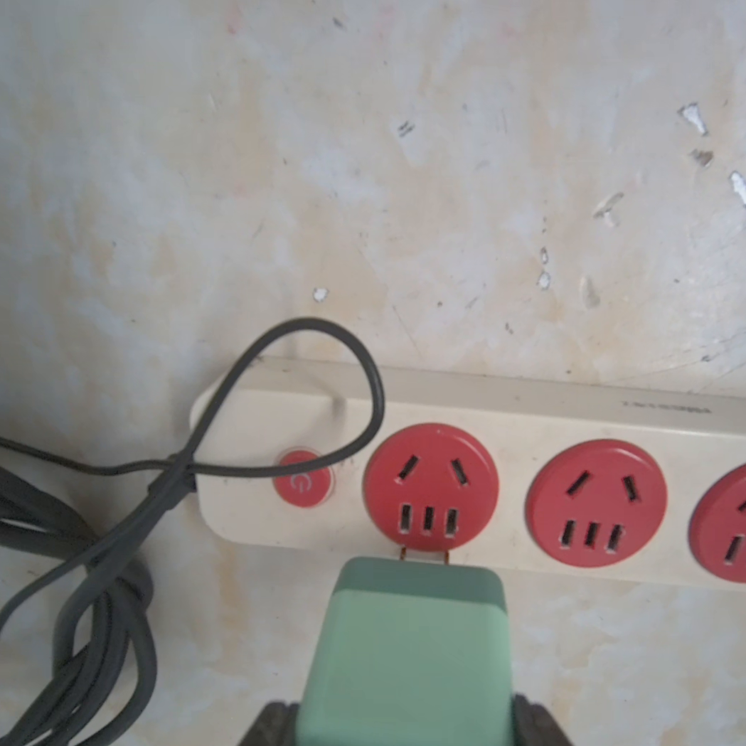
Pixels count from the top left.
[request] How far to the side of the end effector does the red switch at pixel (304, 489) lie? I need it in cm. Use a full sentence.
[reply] The horizontal offset in the image from the tool tip to the red switch at pixel (304, 489) is 2.3 centimetres to the left.
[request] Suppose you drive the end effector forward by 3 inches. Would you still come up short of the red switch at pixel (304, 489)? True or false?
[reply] False.
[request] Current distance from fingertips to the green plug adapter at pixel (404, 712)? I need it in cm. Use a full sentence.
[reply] From the fingertips, the distance to the green plug adapter at pixel (404, 712) comes to 1.4 centimetres.
